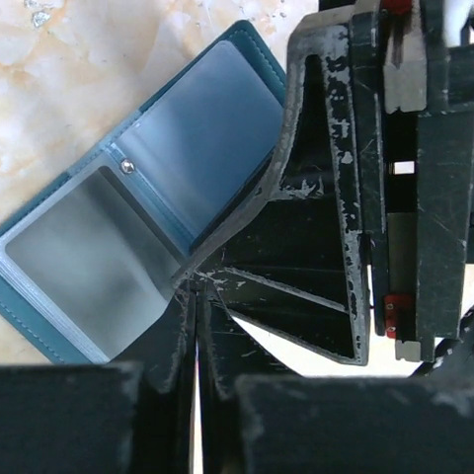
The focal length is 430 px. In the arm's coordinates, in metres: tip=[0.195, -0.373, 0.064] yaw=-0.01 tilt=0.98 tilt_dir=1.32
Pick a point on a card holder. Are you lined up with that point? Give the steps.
Card holder: at (72, 269)
Going straight down, the gripper lands at: (159, 286)
Error right in the picture ~ -0.039 m
Error up in the picture ~ 0.008 m
Picture right, in the arm's axes = (cos(yaw), sin(yaw)) = (cos(-0.01), sin(-0.01)) = (1.000, -0.010)
Picture up, in the arm's axes = (-sin(yaw), cos(yaw)) = (0.010, 1.000)
Move = error right * picture right + error up * picture up = -0.039 * (1.000, -0.010) + 0.008 * (0.010, 1.000) = (-0.039, 0.008) m
Target = tip + move = (0.195, -0.373) + (-0.039, 0.008) = (0.156, -0.365) m
Length of the move = sqrt((-0.039)**2 + 0.008**2) = 0.040 m
Lined up (within 0.02 m)? 0.040 >= 0.02, so no
